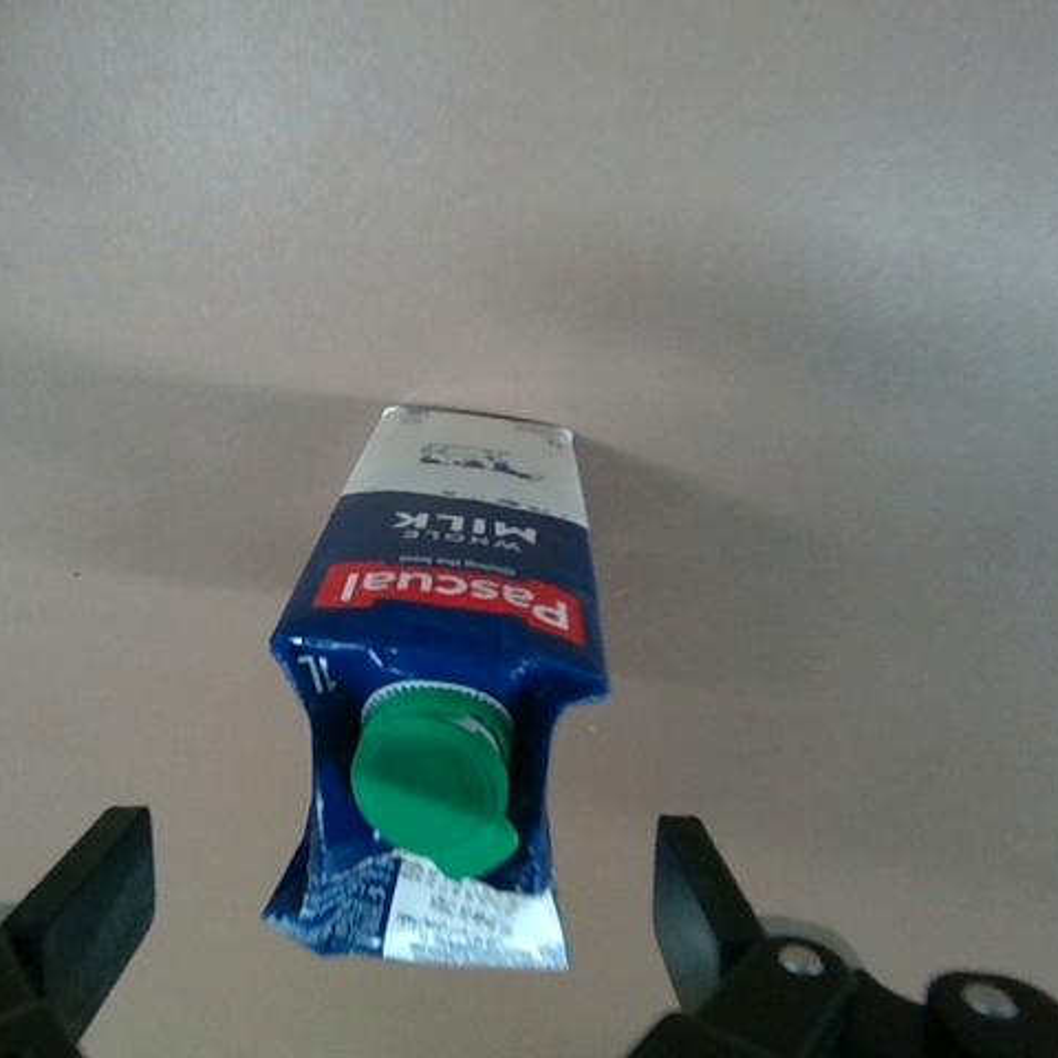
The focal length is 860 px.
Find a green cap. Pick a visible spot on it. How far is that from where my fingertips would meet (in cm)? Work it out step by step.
Where the fingertips would meet: pixel (405, 861), depth ≈ 16.4 cm
Green cap: pixel (435, 743), depth ≈ 15.8 cm
Forward = object depth − fingertip depth = 15.8 − 16.4 = -0.6 cm
Right of the fingertips ≈ 0.6 cm
Down from the fingertips ≈ -2.4 cm
Distance = √(forward² + right² + down²) = √((-0.6)² + 0.6² + (-2.4)²) = 2.5 cm
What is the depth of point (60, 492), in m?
0.362
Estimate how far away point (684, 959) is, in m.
0.130
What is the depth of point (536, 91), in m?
0.297
